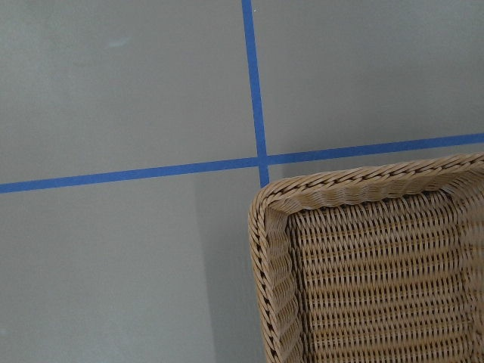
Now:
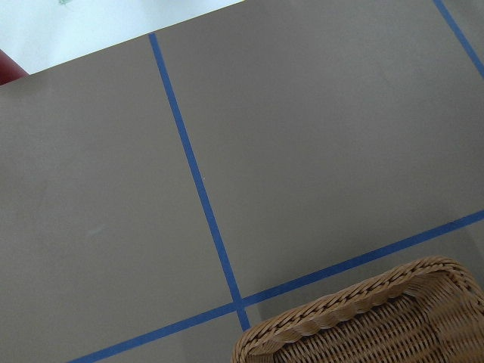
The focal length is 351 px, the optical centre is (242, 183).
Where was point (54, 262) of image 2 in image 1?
[67, 68]
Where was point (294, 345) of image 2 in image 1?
[312, 212]
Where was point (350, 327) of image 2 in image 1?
[375, 208]
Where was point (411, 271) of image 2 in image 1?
[470, 162]
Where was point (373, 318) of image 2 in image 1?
[401, 205]
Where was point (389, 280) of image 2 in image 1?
[442, 167]
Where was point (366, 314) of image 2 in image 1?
[395, 200]
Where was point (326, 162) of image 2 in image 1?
[403, 26]
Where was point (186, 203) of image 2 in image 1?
[227, 35]
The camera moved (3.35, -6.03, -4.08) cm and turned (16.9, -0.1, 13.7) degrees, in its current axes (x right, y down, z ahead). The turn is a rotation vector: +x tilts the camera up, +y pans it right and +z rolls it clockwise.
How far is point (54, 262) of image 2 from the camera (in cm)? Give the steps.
Match in image 1: (67, 68)
Lens distortion: small
Corrected for the turn = (67, 68) rotated by (-16.9, 0.1, -13.7) degrees = (64, 217)
Parallax in y = 217 - 262 = -45 px
Pixels from centre = 217 - 183 = 34 px
Depth = (focal length × move down - pixels from centre × move ahead) / parallax = (351 × (-6.03) - 34 × (-4.08)) / (-45) = (-2116.53 - (-138.72)) / (-45) = -1977.81 / (-45) = 44.0 cm
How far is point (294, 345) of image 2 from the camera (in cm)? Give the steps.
Match in image 1: (312, 212)
Lens distortion: small
Corrected for the turn = (312, 212) rotated by (-16.9, 0.1, -13.7) degrees = (335, 302)
Parallax in y = 302 - 345 = -43 px
Pixels from centre = 302 - 183 = 119 px
Depth = (focal length × move down - pixels from centre × move ahead) / parallax = (351 × (-6.03) - 119 × (-4.08)) / (-43) = (-2116.53 - (-485.52)) / (-43) = -1631.01 / (-43) = 37.9 cm
